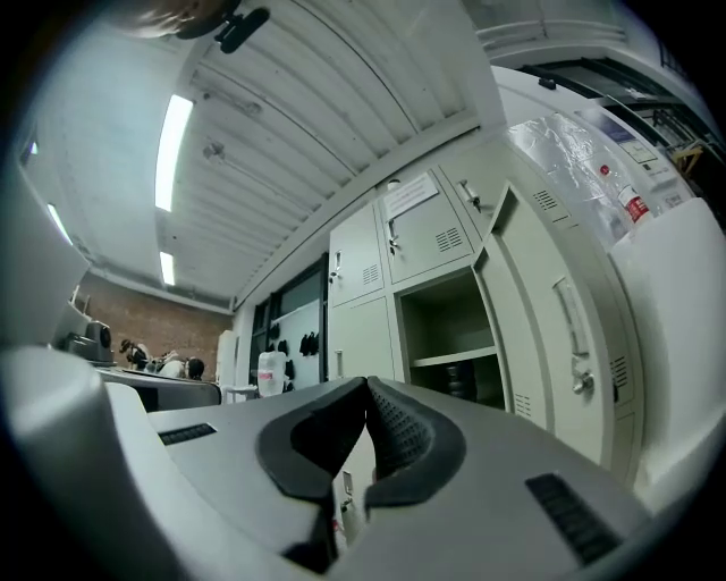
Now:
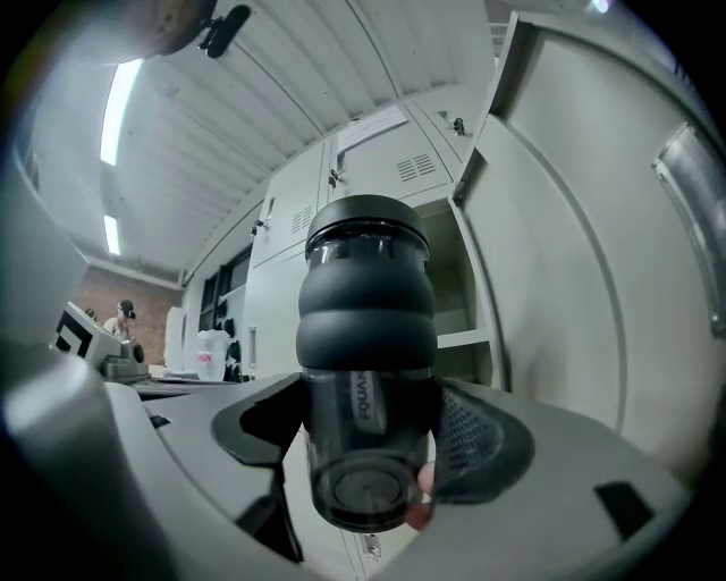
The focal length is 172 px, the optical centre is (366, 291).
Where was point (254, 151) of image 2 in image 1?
[298, 195]
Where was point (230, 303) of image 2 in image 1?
[283, 326]
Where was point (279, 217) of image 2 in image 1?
[349, 269]
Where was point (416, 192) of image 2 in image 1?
[450, 260]
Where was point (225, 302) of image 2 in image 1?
[277, 325]
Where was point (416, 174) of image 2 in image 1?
[449, 245]
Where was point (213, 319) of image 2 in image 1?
[266, 340]
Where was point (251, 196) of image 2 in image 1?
[298, 233]
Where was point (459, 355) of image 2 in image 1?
[491, 363]
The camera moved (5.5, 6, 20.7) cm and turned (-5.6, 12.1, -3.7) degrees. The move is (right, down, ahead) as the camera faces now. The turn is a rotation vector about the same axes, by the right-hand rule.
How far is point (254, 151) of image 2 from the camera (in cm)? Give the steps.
In image 1: (298, 195)
Lens distortion: too large to triangulate
Depth by eye ≈ 127.7 cm
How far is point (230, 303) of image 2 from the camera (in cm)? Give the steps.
In image 1: (283, 326)
Lens distortion: too large to triangulate
Depth by eye ≈ 227.2 cm
